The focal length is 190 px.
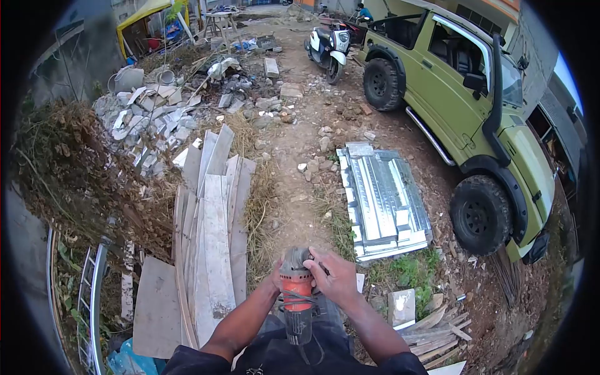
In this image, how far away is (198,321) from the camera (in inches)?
35.89

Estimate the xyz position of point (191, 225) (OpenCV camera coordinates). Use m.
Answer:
(-0.800, 0.255, 1.259)

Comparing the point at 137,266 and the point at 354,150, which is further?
the point at 354,150

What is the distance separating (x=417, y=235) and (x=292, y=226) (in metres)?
1.053

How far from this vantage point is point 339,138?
1.889 metres

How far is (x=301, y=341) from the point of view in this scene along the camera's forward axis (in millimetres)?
336

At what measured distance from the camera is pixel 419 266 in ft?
4.251

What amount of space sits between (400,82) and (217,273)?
251.9 centimetres

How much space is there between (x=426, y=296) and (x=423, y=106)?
176.5cm

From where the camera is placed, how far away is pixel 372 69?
2.033 metres

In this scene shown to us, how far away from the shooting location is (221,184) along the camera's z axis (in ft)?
4.750

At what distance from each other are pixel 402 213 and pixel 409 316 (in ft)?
2.702

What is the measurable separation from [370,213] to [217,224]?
1.150m

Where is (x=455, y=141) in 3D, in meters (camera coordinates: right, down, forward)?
(1.426, -0.451, 1.262)

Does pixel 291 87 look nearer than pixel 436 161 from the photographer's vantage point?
No

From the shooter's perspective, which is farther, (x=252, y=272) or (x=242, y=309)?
(x=252, y=272)

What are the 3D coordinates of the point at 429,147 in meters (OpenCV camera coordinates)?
(1.649, -0.557, 1.959)

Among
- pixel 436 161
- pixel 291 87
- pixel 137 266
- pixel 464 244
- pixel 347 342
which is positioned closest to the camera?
pixel 347 342

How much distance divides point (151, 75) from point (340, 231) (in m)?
4.006

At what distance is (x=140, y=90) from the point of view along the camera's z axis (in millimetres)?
1686

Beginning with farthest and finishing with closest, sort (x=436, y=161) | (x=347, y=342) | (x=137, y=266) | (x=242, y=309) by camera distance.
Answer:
(x=436, y=161)
(x=137, y=266)
(x=347, y=342)
(x=242, y=309)

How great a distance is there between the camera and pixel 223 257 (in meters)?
1.228

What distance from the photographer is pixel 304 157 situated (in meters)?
1.837
